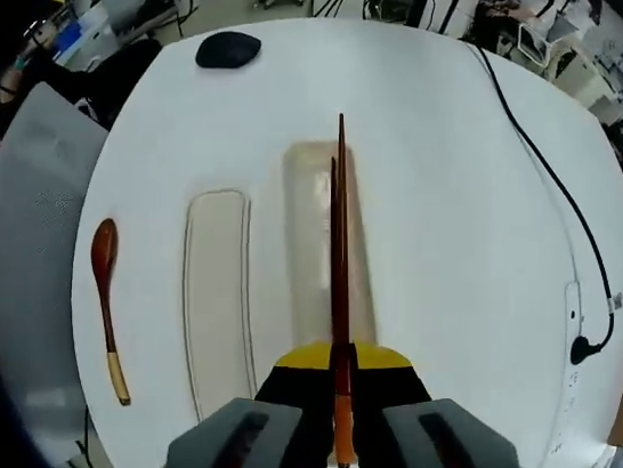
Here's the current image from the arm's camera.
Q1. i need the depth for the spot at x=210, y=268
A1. 0.171 meters.

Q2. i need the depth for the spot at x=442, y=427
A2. 0.043 meters.

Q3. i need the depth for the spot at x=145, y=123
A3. 0.223 meters.

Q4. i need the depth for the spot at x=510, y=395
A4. 0.127 meters.

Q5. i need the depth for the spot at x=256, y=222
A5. 0.181 meters.

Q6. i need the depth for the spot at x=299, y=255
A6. 0.169 meters.

